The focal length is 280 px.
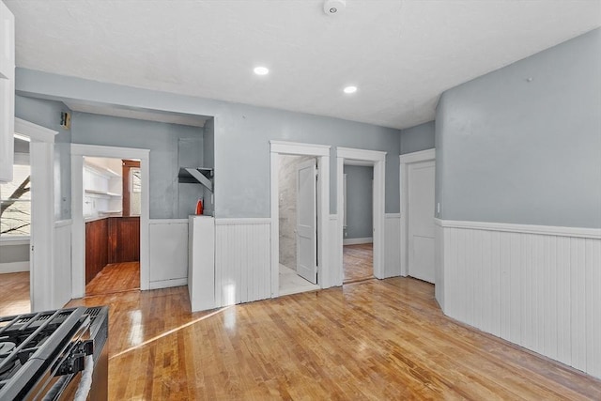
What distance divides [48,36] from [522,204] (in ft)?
14.1

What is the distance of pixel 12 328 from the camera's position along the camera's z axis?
0.99 m

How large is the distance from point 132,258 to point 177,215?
7.75 ft

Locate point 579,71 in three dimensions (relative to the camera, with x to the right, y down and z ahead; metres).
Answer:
(2.23, -1.03, 2.22)

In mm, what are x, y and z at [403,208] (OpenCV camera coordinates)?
(1839, 151, 4961)

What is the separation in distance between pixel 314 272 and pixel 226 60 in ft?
10.5

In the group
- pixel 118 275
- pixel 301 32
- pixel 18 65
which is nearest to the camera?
pixel 301 32

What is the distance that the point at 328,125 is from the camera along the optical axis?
14.2 ft

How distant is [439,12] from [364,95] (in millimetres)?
1531

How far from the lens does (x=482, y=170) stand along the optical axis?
115 inches

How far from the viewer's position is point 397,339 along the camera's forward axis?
8.84 feet

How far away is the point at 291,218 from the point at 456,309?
10.4 feet

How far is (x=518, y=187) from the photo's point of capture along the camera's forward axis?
103 inches

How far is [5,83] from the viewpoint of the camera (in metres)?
1.60

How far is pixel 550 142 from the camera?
239 cm

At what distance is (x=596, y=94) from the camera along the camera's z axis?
2.13m

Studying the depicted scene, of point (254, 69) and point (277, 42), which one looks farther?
point (254, 69)

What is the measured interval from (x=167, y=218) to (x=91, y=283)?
1.61 m

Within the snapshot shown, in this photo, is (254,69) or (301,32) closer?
(301,32)

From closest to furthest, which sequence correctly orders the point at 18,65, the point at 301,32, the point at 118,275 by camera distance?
the point at 301,32
the point at 18,65
the point at 118,275

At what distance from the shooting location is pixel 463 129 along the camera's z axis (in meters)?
3.13

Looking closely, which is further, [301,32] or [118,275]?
[118,275]

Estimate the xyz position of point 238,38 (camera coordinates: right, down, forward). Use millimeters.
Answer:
(-502, -1305, 2229)
